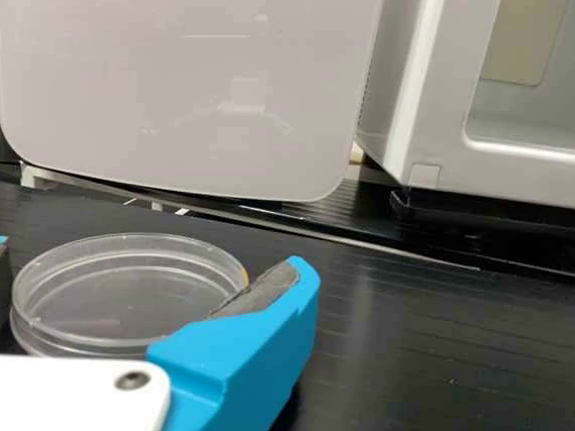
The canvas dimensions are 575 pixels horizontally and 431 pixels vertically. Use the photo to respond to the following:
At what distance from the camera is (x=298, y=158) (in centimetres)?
34.9

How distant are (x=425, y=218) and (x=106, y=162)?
0.245 m

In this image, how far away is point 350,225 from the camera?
34.8cm

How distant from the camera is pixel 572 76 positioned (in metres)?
0.542

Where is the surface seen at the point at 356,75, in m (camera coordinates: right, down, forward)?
(0.048, -0.099, 0.326)

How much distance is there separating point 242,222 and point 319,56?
13.7 centimetres

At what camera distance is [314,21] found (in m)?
0.312

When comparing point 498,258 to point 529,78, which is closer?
point 498,258

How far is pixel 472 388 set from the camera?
0.605 feet

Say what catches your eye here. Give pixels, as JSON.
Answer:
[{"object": "petri dish", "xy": [127, 300]}]

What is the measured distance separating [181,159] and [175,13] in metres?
0.103

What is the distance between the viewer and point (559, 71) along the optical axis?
54.2 centimetres

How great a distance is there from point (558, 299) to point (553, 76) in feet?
1.244

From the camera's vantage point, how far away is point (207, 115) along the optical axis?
339 millimetres

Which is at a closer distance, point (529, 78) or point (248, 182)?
point (248, 182)

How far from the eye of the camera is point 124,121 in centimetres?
34.3

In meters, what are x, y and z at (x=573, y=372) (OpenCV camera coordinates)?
(0.126, 0.069, 0.204)
